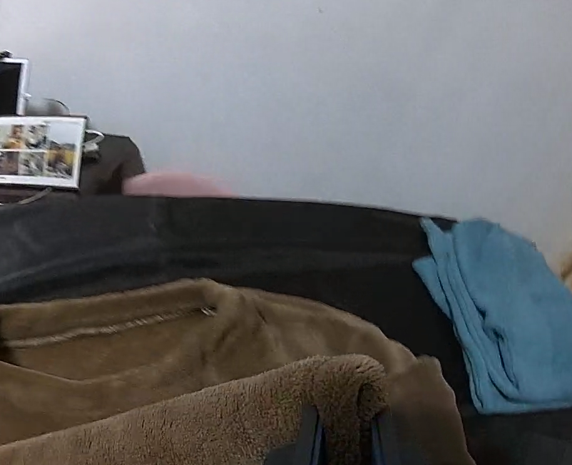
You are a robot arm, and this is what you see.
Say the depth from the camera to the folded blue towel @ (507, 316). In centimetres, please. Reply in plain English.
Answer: The z-distance from the camera to the folded blue towel @ (507, 316) is 35.7 cm.
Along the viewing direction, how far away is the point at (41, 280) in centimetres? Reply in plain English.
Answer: Along the camera's viewing axis, the point at (41, 280) is 30.1 cm out.
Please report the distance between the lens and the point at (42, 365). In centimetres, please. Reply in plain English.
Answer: Along the camera's viewing axis, the point at (42, 365) is 23.0 cm out.
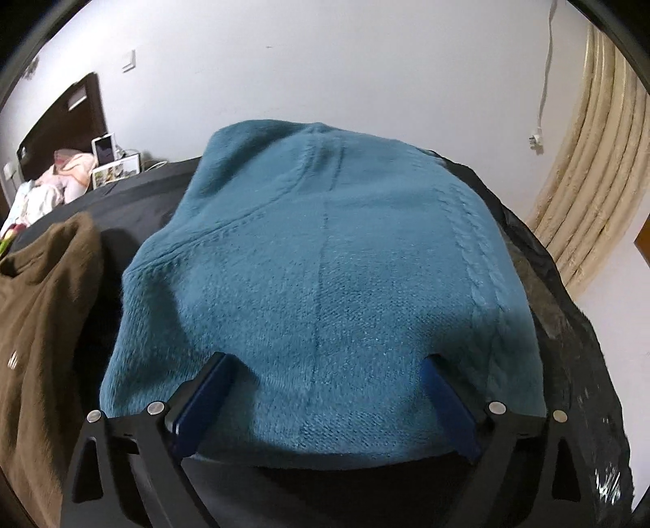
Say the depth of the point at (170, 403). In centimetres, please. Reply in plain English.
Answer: The z-distance from the camera to the point at (170, 403) is 6.8 cm.
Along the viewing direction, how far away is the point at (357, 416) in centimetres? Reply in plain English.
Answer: Along the camera's viewing axis, the point at (357, 416) is 8.9 cm out.
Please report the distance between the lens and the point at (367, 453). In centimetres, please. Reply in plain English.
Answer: Along the camera's viewing axis, the point at (367, 453) is 8.5 cm out.
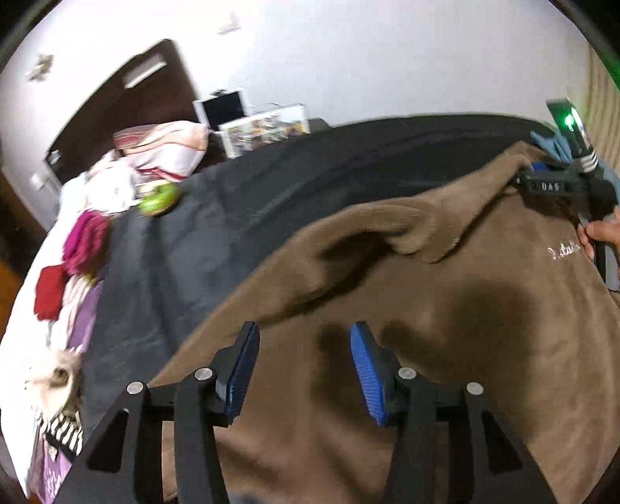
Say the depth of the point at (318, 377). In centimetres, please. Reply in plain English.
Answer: The z-distance from the camera to the point at (318, 377) is 14.1 cm.
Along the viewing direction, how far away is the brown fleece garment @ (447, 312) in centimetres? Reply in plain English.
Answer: Along the camera's viewing axis, the brown fleece garment @ (447, 312) is 15.2 cm out.
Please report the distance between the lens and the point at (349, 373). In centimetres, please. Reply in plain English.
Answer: Along the camera's viewing axis, the point at (349, 373) is 13.9 cm out.
